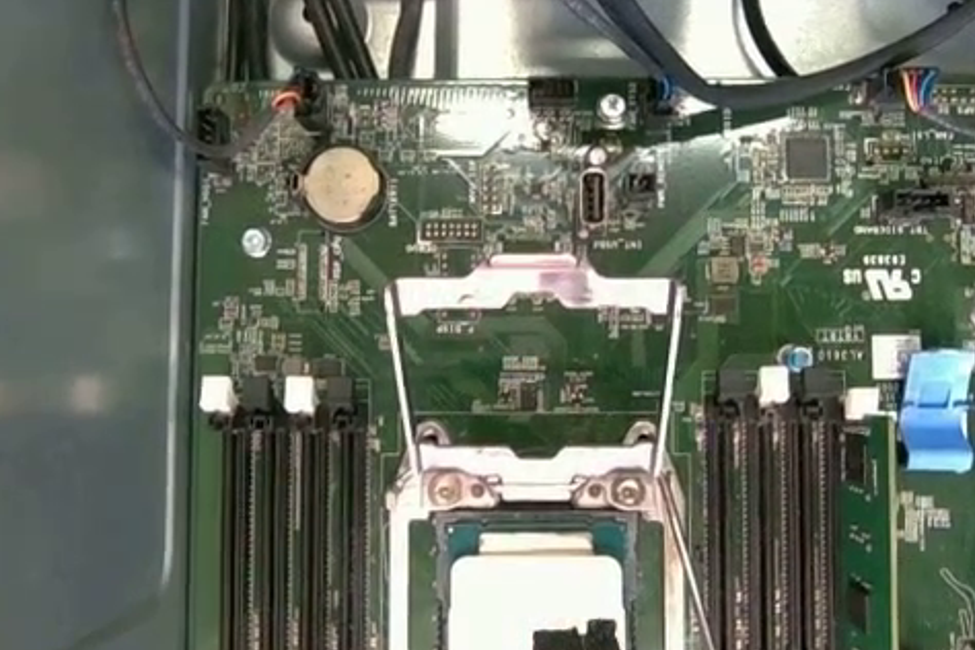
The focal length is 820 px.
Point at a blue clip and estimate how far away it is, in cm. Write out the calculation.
Location: (939, 377)
Endpoints: (936, 469), (938, 350)
Size in pixels = sqrt((938 - 936)^2 + (469 - 350)^2) = 119 px
Real size: about 3.0 cm
Depth = focal length * real size / size in pixels = 820 * 3.0 / 119 = 20.7 cm
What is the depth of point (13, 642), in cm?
14.5
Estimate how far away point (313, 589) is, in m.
0.207
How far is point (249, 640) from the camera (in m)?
0.208
